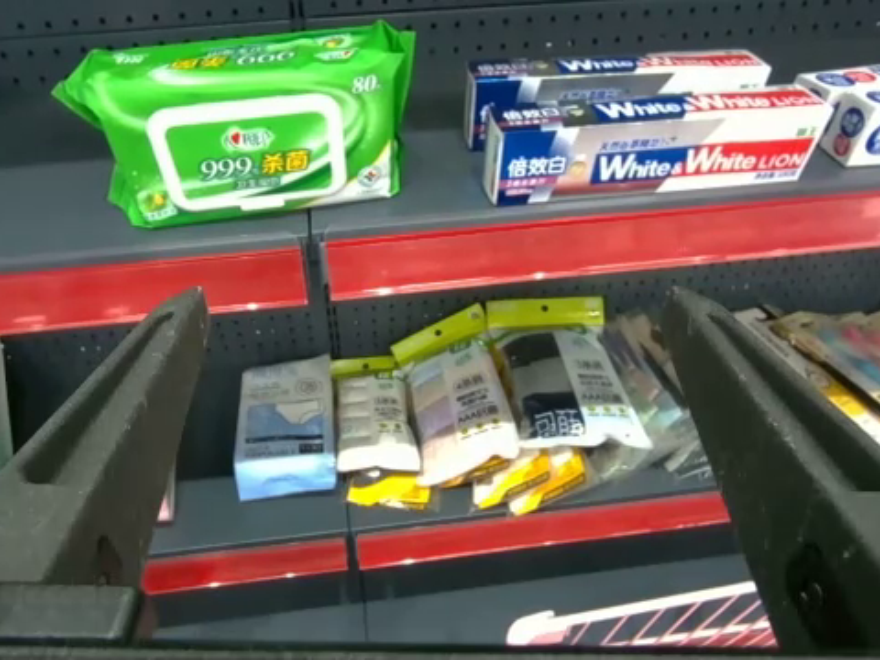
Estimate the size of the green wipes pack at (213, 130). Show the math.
Physical span: about 18.7 cm
Edge pixels: (108, 141), (402, 111)
Span in the image = sqrt((402 - 108)^2 + (141 - 111)^2) = 296 px
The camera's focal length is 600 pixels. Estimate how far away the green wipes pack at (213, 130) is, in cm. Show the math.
Depth = focal length * physical span / span in the image = 600 * 18.7 / 296 = 37.9 cm
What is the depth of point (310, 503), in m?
0.760
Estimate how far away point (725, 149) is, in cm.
44.5
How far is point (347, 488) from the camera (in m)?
0.779
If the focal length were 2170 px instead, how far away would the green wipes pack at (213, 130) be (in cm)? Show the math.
Depth = focal length * physical span / span in the image = 2170 * 18.7 / 296 = 137.1 cm
